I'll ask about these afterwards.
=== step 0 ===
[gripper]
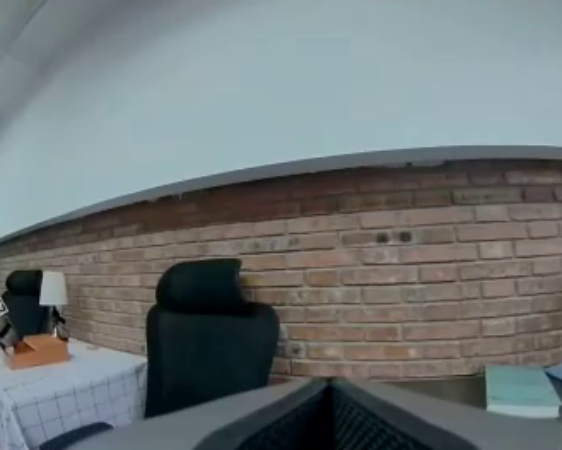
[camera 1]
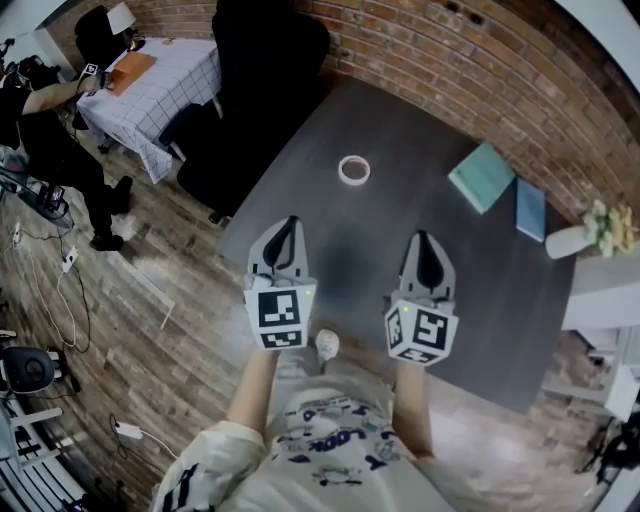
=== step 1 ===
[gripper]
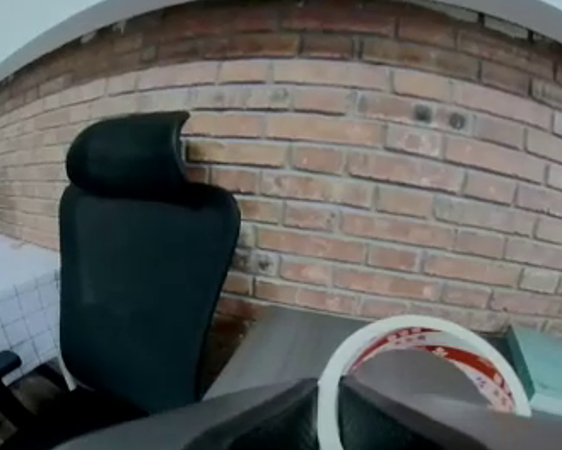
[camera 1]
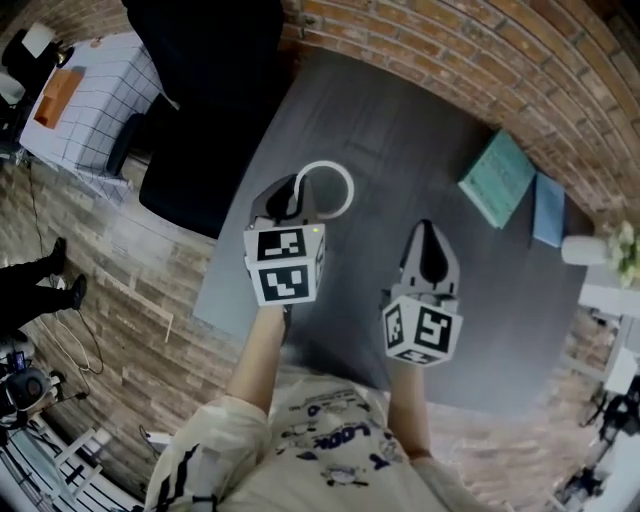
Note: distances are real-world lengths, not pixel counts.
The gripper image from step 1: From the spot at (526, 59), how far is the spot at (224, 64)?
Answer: About 64.3 centimetres
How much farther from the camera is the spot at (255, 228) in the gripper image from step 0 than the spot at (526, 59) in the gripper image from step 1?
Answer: 54.9 centimetres
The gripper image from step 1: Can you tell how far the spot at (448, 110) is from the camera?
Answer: About 42.1 centimetres
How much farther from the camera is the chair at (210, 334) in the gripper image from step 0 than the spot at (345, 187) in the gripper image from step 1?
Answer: 25.6 centimetres
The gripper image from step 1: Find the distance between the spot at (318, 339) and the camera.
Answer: About 44.3 centimetres
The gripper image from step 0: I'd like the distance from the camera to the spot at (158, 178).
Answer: About 93.4 centimetres
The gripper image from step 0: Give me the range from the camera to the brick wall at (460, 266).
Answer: About 63.8 centimetres
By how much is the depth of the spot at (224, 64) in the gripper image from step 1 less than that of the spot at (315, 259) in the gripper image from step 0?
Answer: 27.3 centimetres
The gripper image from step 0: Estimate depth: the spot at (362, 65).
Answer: About 72.9 centimetres
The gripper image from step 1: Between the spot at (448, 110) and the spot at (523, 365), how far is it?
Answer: About 50.4 centimetres
